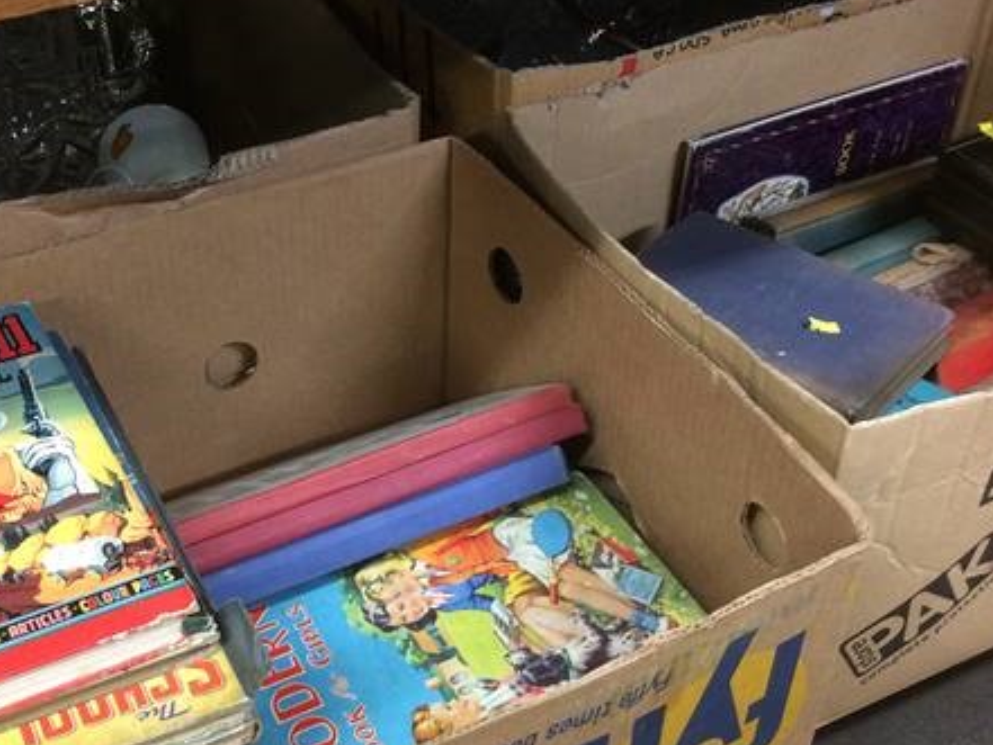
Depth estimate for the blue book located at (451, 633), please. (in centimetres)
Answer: 98.1
